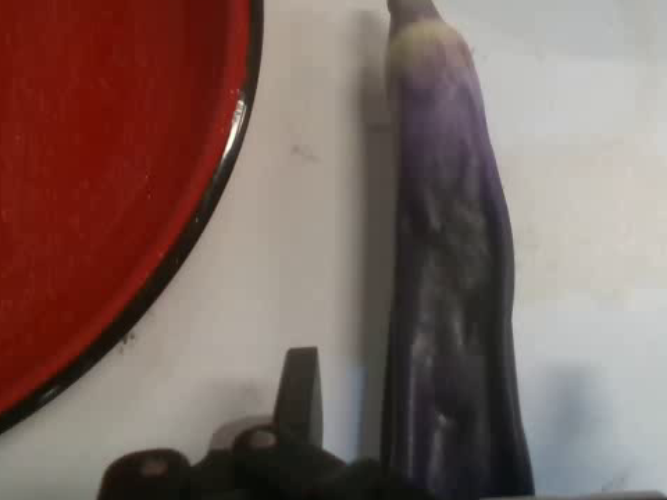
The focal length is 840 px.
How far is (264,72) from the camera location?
9.69 inches

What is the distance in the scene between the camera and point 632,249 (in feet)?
0.786

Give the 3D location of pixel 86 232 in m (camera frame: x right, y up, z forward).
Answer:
(-0.067, 0.005, 0.231)

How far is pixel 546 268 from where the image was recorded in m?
0.238

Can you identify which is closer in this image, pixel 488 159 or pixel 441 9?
pixel 488 159

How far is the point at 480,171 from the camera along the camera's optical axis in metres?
0.211

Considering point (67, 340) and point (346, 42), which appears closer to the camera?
point (67, 340)

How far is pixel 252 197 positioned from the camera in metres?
0.240

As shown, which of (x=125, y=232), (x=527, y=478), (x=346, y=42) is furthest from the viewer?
(x=346, y=42)

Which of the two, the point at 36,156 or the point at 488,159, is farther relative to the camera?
the point at 36,156

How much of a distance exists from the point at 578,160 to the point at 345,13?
0.081 metres

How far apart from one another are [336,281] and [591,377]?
75 mm

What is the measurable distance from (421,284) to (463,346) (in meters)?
0.018

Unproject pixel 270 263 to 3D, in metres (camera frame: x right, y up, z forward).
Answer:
(-0.018, -0.004, 0.238)

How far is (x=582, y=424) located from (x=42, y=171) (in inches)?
6.48

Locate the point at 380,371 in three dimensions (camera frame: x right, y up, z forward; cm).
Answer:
(1.3, -3.4, 23.4)

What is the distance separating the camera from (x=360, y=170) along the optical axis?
24.2cm

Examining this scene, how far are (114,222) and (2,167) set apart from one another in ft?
0.119

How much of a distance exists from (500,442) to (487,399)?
10 mm

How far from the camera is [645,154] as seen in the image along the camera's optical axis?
24.4cm

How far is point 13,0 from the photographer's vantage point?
24.3cm

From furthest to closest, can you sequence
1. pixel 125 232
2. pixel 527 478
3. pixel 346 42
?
pixel 346 42 → pixel 125 232 → pixel 527 478

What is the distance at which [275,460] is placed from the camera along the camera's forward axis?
0.123 metres
